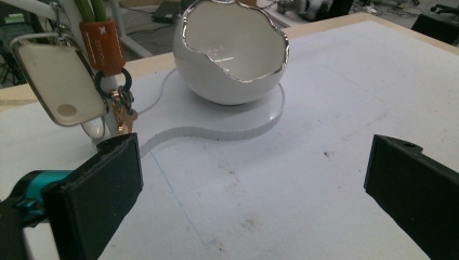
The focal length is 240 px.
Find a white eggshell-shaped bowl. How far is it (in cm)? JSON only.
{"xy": [233, 51], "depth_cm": 32.4}
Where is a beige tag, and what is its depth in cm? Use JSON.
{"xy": [58, 81], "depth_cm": 16.5}
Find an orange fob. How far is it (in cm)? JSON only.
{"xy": [102, 46], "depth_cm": 15.8}
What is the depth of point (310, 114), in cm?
32.0
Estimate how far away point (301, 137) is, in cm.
28.8
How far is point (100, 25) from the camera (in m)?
0.15
